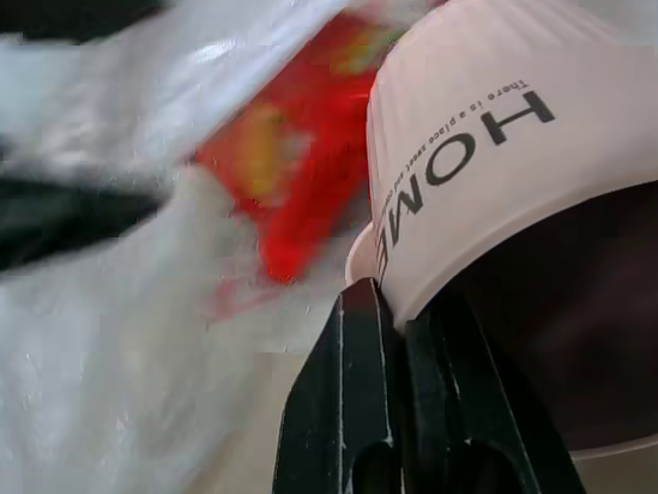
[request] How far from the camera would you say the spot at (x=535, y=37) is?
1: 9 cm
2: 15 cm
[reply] 1
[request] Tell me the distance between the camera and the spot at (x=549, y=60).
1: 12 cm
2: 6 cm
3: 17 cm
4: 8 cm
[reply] 4
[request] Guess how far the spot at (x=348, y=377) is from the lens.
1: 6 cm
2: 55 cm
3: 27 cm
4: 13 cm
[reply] 1
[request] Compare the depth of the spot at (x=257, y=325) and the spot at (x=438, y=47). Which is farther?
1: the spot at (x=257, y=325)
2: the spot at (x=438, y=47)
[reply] 1
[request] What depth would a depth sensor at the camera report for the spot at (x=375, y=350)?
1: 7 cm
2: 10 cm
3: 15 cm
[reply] 1
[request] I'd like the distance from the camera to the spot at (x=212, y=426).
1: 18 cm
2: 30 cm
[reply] 1
